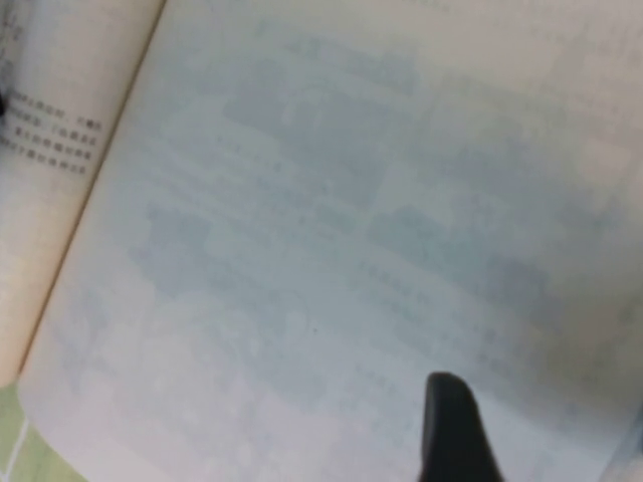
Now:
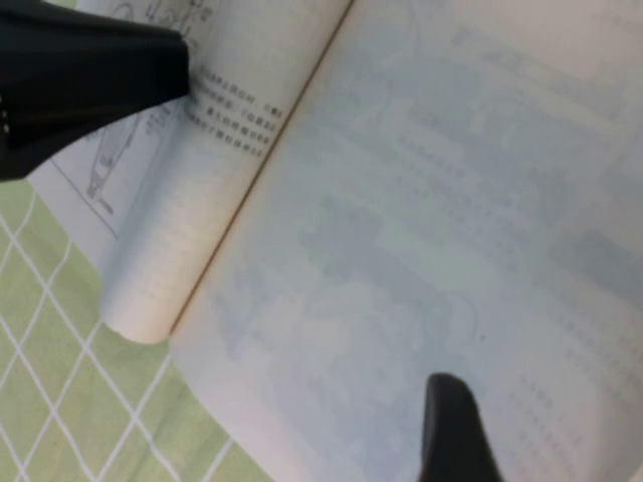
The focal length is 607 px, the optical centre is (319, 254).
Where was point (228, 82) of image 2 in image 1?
[33, 99]
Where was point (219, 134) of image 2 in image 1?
[30, 153]
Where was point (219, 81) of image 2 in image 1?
[24, 99]
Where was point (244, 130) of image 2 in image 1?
[58, 146]
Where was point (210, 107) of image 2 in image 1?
[18, 127]
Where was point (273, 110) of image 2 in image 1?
[89, 123]
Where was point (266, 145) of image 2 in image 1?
[89, 160]
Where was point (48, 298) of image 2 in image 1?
out of view
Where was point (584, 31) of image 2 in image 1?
[371, 10]
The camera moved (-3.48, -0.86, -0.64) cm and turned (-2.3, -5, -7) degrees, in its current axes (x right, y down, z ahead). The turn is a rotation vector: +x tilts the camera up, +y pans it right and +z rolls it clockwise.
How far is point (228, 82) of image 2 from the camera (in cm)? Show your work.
Match in image 1: (33, 99)
Lens distortion: small
Corrected for the turn = (33, 99) rotated by (2.3, 5, 7) degrees = (114, 49)
Disparity in x = 114 − 228 = -114 px
Pixels from centre = 114 − 319 = -205 px
Depth = (focal length × move right − pixels from centre × move ahead) / disparity = (607 × (-3.48) − (-205) × (-0.64)) / (-114) = (-2112.36 − 131.2) / (-114) = -2243.56 / (-114) = 19.7 cm
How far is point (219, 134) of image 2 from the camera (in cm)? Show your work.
Match in image 1: (30, 153)
Lens distortion: small
Corrected for the turn = (30, 153) rotated by (2.3, 5, 7) degrees = (106, 101)
Disparity in x = 106 − 219 = -113 px
Pixels from centre = 106 − 319 = -213 px
Depth = (focal length × move right − pixels from centre × move ahead) / disparity = (607 × (-3.48) − (-213) × (-0.64)) / (-113) = (-2112.36 − 136.32) / (-113) = -2248.68 / (-113) = 19.9 cm
